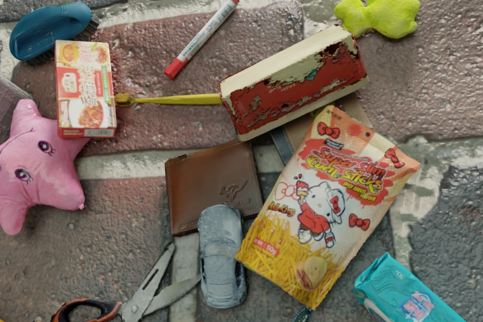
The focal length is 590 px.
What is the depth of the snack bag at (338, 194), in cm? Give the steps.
Edge pixels: (374, 130), (275, 283)
Physical span parallel to the image plane ≈ 20.4 cm
Apparent span = sqrt((374 - 275)^2 + (283 - 130)^2) = 182 px
Distance from the camera = focal length * physical span / apparent span = 590 * 20.4 / 182 = 66.1 cm
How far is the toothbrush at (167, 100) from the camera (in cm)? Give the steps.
Edge pixels: (114, 99), (221, 99)
Physical span parallel to the image plane ≈ 14.5 cm
Apparent span = 221 - 114 = 107 px
Distance from the camera = focal length * physical span / apparent span = 590 * 14.5 / 107 = 80.0 cm
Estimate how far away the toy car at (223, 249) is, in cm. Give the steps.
Edge pixels: (218, 204), (224, 309)
Physical span parallel to the image plane ≈ 12.2 cm
Apparent span = sqrt((224 - 218)^2 + (309 - 204)^2) = 105 px
Distance from the camera = focal length * physical span / apparent span = 590 * 12.2 / 105 = 68.6 cm
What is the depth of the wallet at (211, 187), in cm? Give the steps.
Edge pixels: (167, 198), (258, 175)
Physical span parallel to the image plane ≈ 11.7 cm
Apparent span = sqrt((258 - 167)^2 + (198 - 175)^2) = 94 px
Distance from the camera = focal length * physical span / apparent span = 590 * 11.7 / 94 = 73.4 cm
